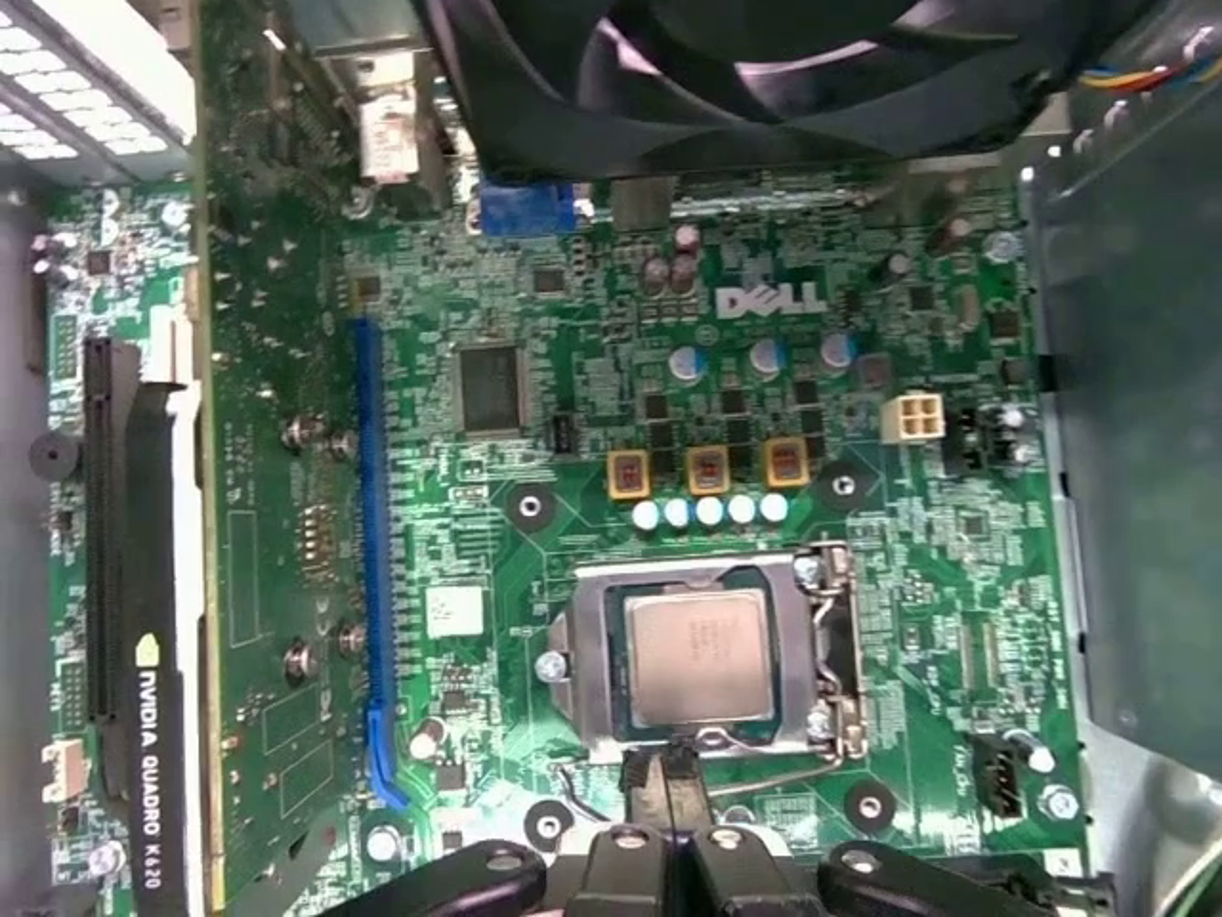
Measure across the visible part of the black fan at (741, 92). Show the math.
Actual size: about 9.2 cm
Opposite edges: (457, 92), (1053, 92)
Size in pixels = 1053 - 457 = 596 px
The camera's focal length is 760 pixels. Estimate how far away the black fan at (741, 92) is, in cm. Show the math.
Distance = focal length * actual size / size in pixels = 760 * 9.2 / 596 = 11.7 cm
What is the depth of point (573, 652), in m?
0.178
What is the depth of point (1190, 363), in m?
0.145
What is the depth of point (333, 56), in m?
0.150
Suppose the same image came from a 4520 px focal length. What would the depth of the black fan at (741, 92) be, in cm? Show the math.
Distance = focal length * actual size / size in pixels = 4520 * 9.2 / 596 = 69.8 cm
